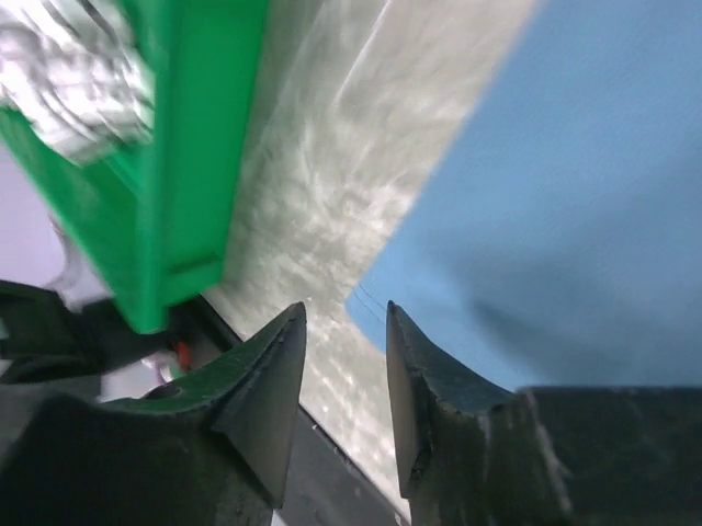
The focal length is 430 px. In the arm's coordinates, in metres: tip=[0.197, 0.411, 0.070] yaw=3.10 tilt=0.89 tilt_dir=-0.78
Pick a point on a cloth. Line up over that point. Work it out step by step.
Cloth: at (544, 256)
Spot straight below the gripper: (431, 274)
Offset right in the picture: about 0.046 m
Offset up in the picture: about 0.018 m
Picture right, in the arm's axes = (cos(yaw), sin(yaw)) = (cos(3.10), sin(3.10)) = (-0.999, 0.042)
Picture up, in the arm's axes = (-sin(yaw), cos(yaw)) = (-0.042, -0.999)
Move = offset right * picture right + offset up * picture up = 0.046 * (-0.999, 0.042) + 0.018 * (-0.042, -0.999) = (-0.047, -0.016) m
Goal = tip + move = (0.197, 0.411) + (-0.047, -0.016) = (0.150, 0.395) m
Length of the move = sqrt((-0.047)^2 + (-0.016)^2) = 0.050 m
Lined up before moving (within 0.02 m)? 0.050 >= 0.02, so no
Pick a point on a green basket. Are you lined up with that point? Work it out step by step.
Green basket: at (147, 210)
Spot straight below the gripper: (431, 274)
Offset right in the picture: about -0.126 m
Offset up in the picture: about 0.020 m
Picture right, in the arm's axes = (cos(yaw), sin(yaw)) = (cos(3.10), sin(3.10)) = (-0.999, 0.042)
Picture up, in the arm's axes = (-sin(yaw), cos(yaw)) = (-0.042, -0.999)
Move = offset right * picture right + offset up * picture up = -0.126 * (-0.999, 0.042) + 0.020 * (-0.042, -0.999) = (0.125, -0.025) m
Goal = tip + move = (0.197, 0.411) + (0.125, -0.025) = (0.322, 0.386) m
Length of the move = sqrt(0.125^2 + (-0.025)^2) = 0.127 m
Lined up (within 0.02 m)? 0.127 >= 0.02, so no
